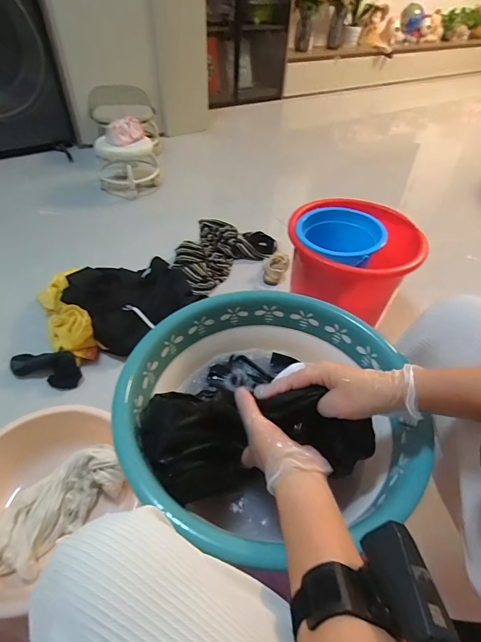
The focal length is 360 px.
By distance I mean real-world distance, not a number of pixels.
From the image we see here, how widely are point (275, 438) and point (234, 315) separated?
251 mm

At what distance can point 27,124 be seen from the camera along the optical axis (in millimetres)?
1822

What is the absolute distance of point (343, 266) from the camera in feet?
2.583

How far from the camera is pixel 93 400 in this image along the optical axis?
89.9 cm

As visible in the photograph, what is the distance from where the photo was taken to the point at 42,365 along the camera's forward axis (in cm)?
89.9

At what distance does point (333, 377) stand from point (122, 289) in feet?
2.630

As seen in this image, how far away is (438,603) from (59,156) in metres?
2.141

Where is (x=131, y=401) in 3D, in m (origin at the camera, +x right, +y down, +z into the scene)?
(-0.134, 0.099, 0.441)

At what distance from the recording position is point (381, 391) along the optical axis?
369 mm

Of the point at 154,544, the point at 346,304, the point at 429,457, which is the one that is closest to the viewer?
the point at 154,544

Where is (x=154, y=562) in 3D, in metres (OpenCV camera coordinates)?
(-0.063, 0.178, 0.264)

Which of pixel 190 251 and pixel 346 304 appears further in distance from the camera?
pixel 190 251

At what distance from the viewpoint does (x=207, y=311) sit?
1.822 feet

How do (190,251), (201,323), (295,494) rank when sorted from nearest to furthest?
(295,494), (201,323), (190,251)

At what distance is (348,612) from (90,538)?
0.185 m

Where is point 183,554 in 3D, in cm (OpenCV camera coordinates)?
(-4.3, 17.9, 27.6)

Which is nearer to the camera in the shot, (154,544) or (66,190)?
(154,544)

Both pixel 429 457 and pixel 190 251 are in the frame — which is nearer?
pixel 429 457

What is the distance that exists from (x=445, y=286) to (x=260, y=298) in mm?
1737

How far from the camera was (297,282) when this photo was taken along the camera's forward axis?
2.977 ft

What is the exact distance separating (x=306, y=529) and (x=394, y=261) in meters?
0.895

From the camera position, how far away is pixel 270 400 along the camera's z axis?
0.415 m

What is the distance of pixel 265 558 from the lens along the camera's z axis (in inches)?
12.58
